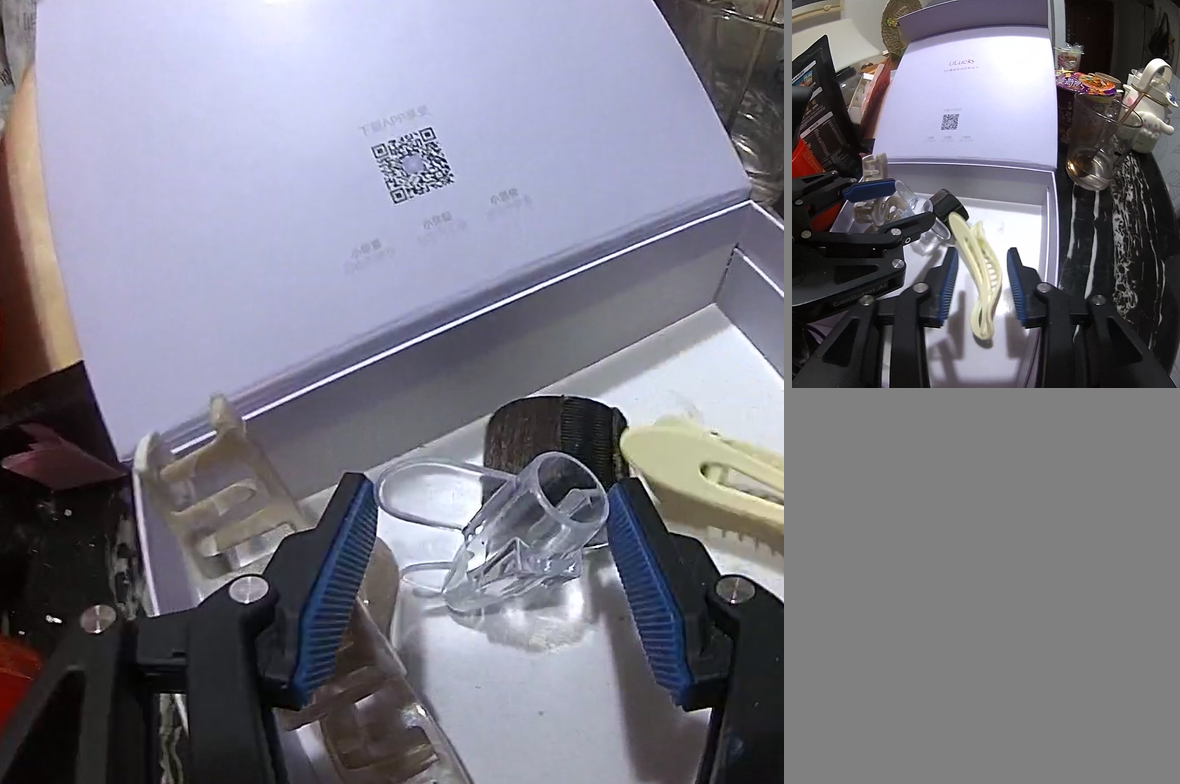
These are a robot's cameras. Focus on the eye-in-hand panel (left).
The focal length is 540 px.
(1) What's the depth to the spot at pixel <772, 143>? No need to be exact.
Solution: About 18 centimeters.
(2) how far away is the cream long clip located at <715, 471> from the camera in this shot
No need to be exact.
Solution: About 13 centimeters.
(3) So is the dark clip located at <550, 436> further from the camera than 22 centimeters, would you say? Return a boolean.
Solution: False
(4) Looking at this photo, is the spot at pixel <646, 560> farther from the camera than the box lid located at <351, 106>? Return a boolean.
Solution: False
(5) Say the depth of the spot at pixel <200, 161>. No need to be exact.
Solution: About 14 centimeters.
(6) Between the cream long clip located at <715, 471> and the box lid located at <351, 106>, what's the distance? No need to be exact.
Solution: About 15 centimeters.
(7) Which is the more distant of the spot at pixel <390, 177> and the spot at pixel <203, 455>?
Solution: The spot at pixel <390, 177>.
